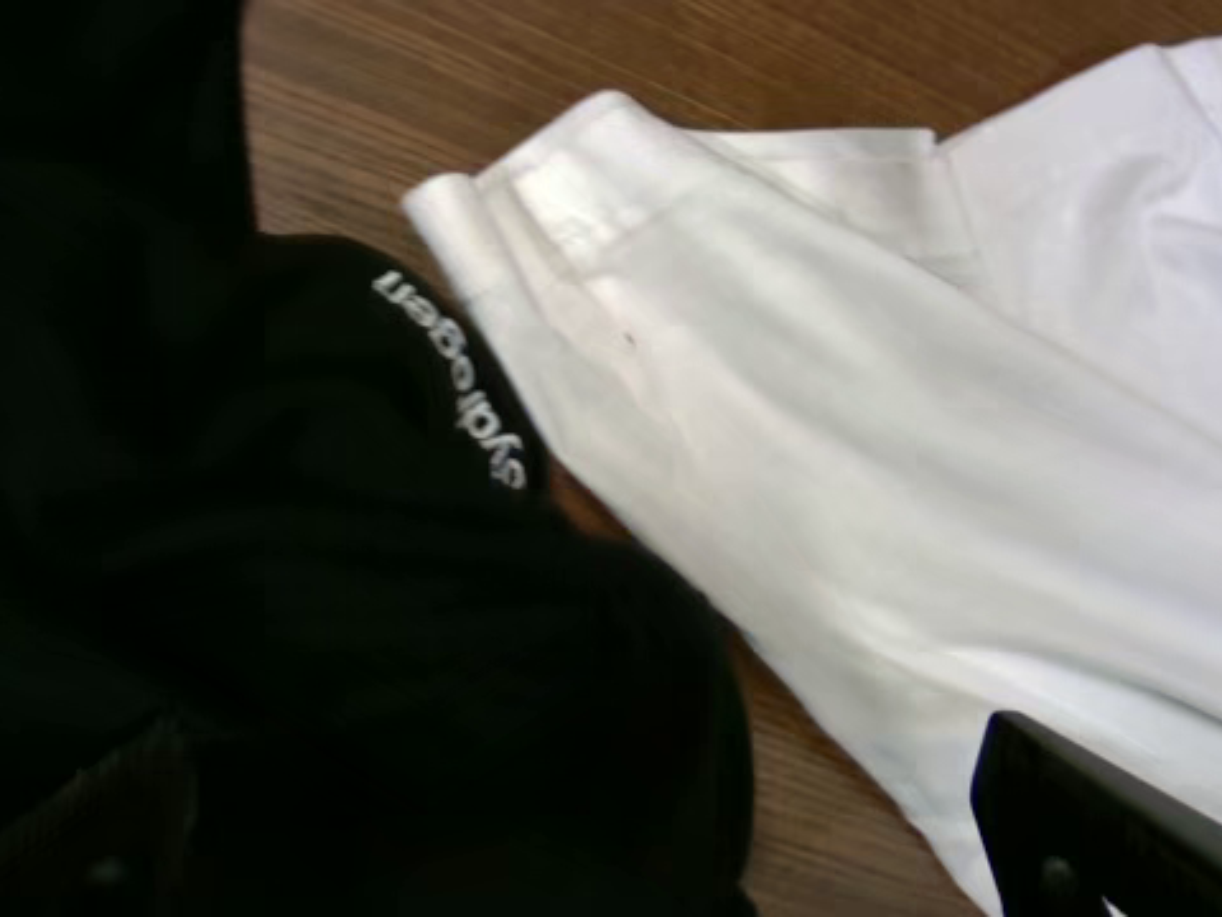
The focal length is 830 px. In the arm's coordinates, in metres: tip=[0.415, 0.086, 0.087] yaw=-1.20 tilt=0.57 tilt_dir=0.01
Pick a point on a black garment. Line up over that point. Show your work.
Black garment: at (146, 508)
Spot straight below the gripper: (510, 659)
Error right in the image: about -0.065 m
Error up in the image: about 0.028 m
Image right, in the arm's axes = (cos(yaw), sin(yaw)) = (cos(-1.20), sin(-1.20)) = (0.362, -0.932)
Image up, in the arm's axes = (-sin(yaw), cos(yaw)) = (0.932, 0.362)
Move = error right * image right + error up * image up = -0.065 * (0.362, -0.932) + 0.028 * (0.932, 0.362) = (0.003, 0.071) m
Target = tip + move = (0.415, 0.086) + (0.003, 0.071) = (0.418, 0.157) m
Distance to move = sqrt(0.003^2 + 0.071^2) = 0.071 m
Lined up to begin with (within 0.02 m)? 0.071 >= 0.02, so no
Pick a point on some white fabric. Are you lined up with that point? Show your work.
White fabric: at (966, 383)
Spot straight below the gripper: (510, 659)
Error right in the image: about 0.128 m
Error up in the image: about 0.065 m
Image right, in the arm's axes = (cos(yaw), sin(yaw)) = (cos(-1.20), sin(-1.20)) = (0.362, -0.932)
Image up, in the arm's axes = (-sin(yaw), cos(yaw)) = (0.932, 0.362)
Move = error right * image right + error up * image up = 0.128 * (0.362, -0.932) + 0.065 * (0.932, 0.362) = (0.107, -0.096) m
Target = tip + move = (0.415, 0.086) + (0.107, -0.096) = (0.522, -0.010) m
Distance to move = sqrt(0.107^2 + (-0.096)^2) = 0.144 m
Lined up (within 0.02 m)? 0.144 >= 0.02, so no
